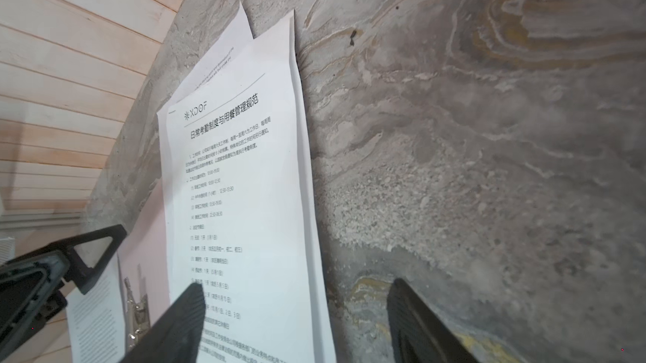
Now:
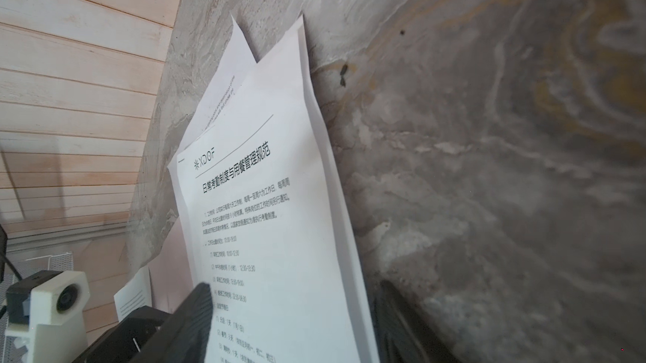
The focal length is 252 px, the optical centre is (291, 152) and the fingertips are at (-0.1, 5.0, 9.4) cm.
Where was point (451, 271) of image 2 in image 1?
[422, 152]
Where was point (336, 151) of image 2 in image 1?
[343, 92]
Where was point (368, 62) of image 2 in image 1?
[372, 28]
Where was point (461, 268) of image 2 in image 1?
[428, 148]
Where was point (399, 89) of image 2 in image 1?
[393, 43]
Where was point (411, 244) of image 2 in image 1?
[396, 143]
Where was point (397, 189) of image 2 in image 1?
[388, 108]
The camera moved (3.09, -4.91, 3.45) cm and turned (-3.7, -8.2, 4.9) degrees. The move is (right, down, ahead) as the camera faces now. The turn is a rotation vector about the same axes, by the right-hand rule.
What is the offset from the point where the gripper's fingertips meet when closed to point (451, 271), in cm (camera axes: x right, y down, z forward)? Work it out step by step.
In image 1: (422, 152)
Lens distortion: small
Corrected for the turn = (422, 152) rotated by (3.7, 8.2, -4.9) degrees = (471, 121)
Shift in y = 121 - 271 = -150 px
Pixels from centre = 121 - 152 = -31 px
Depth = (focal length × move down - pixels from centre × move ahead) / shift = (252 × (-4.91) - (-31) × 3.45) / (-150) = (-1237.32 - (-106.95)) / (-150) = -1130.37 / (-150) = 7.5 cm
Right of the camera ≈ 4.8 cm
Down from the camera ≈ 3.3 cm
From the fingertips = (right, down, depth) - fingertips = (4.8, 3.3, 7.5) - (-0.1, 5.0, 9.4) = (4.9, -1.7, -1.9) cm
Is that point where the fingertips would close? no
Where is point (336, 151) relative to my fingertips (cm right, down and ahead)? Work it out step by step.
In image 1: (343, 92)
Lens distortion: small
Corrected for the turn = (343, 92) rotated by (3.7, 8.2, -4.9) degrees = (377, 66)
Shift in y = 66 - 151 = -85 px
Pixels from centre = 66 - 152 = -86 px
Depth = (focal length × move down - pixels from centre × move ahead) / shift = (252 × (-4.91) - (-86) × 3.45) / (-85) = (-1237.32 - (-296.7)) / (-85) = -940.62 / (-85) = 11.1 cm
Right of the camera = (x - centre x) × depth / focal length = (336 - 291) × 11.1 / 252 = 2.0 cm
Down from the camera = (y - centre y) × depth / focal length = (151 - 152) × 11.1 / 252 = 0.0 cm
From the fingertips = (right, down, depth) - fingertips = (2.0, 0.0, 11.1) - (-0.1, 5.0, 9.4) = (2.1, -5.0, 1.7) cm
Is that point where the fingertips would close? no
